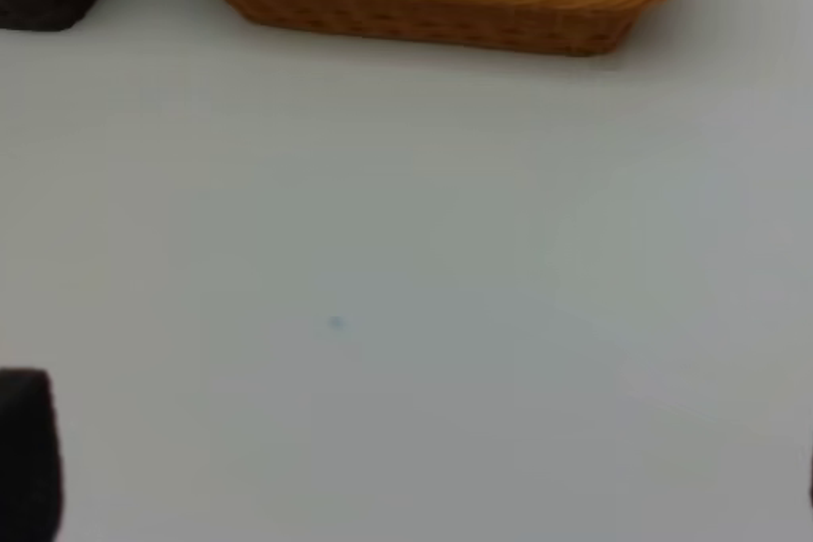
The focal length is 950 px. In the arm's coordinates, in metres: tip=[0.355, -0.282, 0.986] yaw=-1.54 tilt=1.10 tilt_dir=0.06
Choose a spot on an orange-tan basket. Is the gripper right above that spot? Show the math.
Orange-tan basket: pixel (429, 3)
Where the gripper would land: below the picture
Gap right in the picture ≈ -0.006 m
Gap up in the picture ≈ 0.351 m
Picture right, in the arm's axes = (cos(yaw), sin(yaw)) = (cos(-1.54), sin(-1.54)) = (0.031, -1.000)
Picture up, in the arm's axes = (-sin(yaw), cos(yaw)) = (1.000, 0.031)
Move = gap right · picture right + gap up · picture up = -0.006 · (0.031, -1.000) + 0.351 · (1.000, 0.031) = (0.351, 0.017) m
New position = tip + move = (0.355, -0.282) + (0.351, 0.017) = (0.706, -0.265) m
Distance to move = √(0.351² + 0.017²) = 0.351 m
Lined up (within 0.02 m)? 0.351 ≥ 0.02, so no
